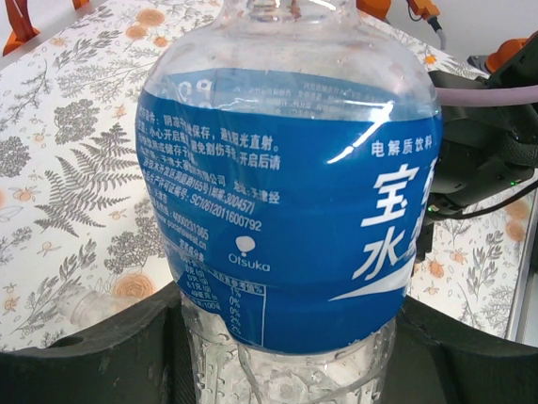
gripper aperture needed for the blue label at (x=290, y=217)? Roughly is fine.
2 in
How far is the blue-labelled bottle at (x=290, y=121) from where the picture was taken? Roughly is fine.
2 in
